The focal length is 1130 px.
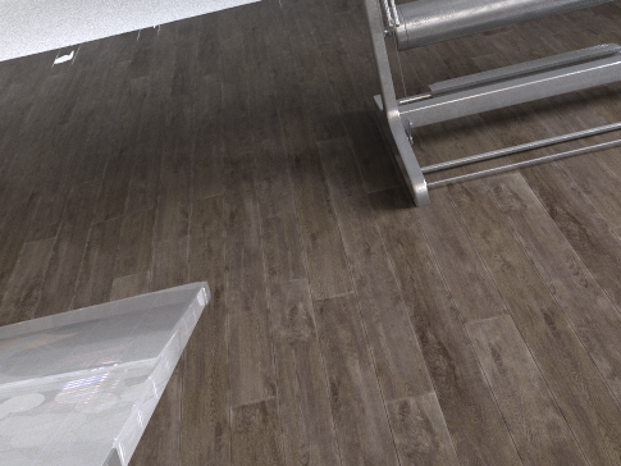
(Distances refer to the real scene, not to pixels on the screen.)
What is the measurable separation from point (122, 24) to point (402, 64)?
7.59 feet

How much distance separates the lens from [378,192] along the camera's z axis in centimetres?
339

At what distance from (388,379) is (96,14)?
15.4ft

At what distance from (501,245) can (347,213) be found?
54 centimetres

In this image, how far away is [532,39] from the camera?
14.5ft

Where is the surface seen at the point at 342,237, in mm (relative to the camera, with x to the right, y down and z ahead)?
(88, 11, 3157)

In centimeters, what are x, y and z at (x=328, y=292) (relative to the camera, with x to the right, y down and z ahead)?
(4, 15, 288)

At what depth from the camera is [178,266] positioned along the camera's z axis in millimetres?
3213

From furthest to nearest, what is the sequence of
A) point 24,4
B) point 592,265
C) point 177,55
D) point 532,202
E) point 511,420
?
point 24,4
point 177,55
point 532,202
point 592,265
point 511,420

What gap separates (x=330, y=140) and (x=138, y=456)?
5.65ft

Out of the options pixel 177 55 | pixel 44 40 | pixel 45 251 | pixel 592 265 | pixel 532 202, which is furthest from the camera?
pixel 44 40

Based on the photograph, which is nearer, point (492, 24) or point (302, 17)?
point (492, 24)

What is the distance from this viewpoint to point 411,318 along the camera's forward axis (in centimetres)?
268

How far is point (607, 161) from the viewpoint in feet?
10.6

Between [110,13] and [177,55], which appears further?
[110,13]

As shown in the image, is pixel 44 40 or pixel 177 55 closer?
pixel 177 55

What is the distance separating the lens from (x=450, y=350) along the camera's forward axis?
99.4 inches

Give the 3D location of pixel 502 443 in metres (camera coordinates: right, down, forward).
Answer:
(0.36, 0.40, 2.19)

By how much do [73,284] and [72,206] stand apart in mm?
631

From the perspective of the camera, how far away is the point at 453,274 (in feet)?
9.29

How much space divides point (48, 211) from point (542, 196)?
168 centimetres

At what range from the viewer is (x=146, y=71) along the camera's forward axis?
5223mm

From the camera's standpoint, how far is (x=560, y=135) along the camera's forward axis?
11.4 ft
